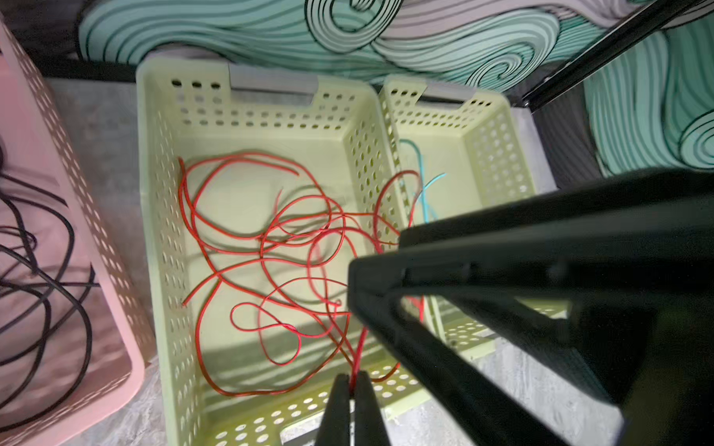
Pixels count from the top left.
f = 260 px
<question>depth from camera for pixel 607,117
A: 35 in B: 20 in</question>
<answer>B</answer>
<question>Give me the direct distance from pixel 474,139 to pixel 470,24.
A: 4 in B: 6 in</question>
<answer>B</answer>
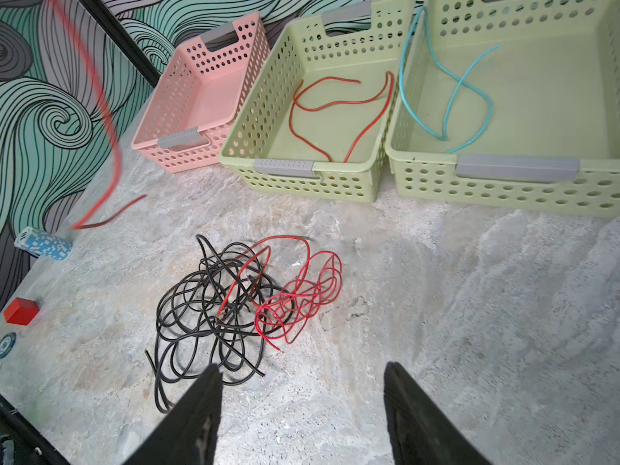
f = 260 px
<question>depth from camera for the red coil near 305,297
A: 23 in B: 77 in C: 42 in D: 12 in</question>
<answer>D</answer>
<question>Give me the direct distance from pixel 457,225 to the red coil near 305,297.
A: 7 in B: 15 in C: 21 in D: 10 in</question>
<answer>A</answer>
